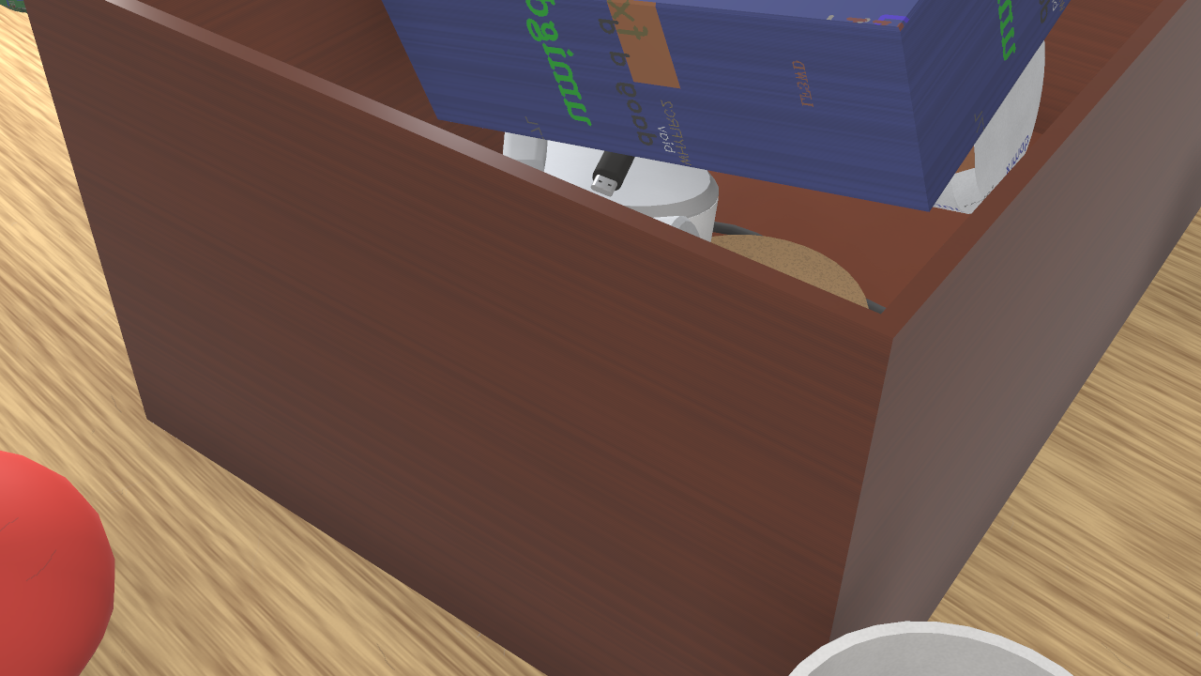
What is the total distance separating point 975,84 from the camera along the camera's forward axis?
363 mm

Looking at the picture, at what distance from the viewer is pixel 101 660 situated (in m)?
0.377

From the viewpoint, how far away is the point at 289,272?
343mm

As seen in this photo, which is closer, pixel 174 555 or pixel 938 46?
pixel 938 46

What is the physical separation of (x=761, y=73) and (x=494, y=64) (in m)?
0.107

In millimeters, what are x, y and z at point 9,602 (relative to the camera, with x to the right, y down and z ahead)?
(-148, 66, 322)

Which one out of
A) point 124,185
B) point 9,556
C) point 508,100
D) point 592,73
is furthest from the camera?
point 508,100

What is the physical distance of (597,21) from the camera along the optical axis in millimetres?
381

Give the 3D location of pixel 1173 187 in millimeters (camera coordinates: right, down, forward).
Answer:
(206, -54, 463)

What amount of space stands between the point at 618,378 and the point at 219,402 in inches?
7.11

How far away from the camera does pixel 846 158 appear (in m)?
0.362

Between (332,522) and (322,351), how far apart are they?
0.077 metres

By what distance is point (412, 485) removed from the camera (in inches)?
14.32

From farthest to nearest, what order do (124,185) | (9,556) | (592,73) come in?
(592,73)
(124,185)
(9,556)

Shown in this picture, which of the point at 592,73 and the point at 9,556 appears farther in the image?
the point at 592,73

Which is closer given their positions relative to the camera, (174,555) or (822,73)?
(822,73)

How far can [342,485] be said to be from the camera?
15.36 inches

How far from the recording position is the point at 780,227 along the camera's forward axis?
544mm

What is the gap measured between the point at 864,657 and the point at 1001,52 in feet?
0.621

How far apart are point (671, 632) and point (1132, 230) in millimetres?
216

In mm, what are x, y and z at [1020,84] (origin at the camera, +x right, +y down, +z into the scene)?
(148, -89, 454)

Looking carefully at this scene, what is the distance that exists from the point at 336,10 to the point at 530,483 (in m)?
0.205

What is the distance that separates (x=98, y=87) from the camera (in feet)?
1.156
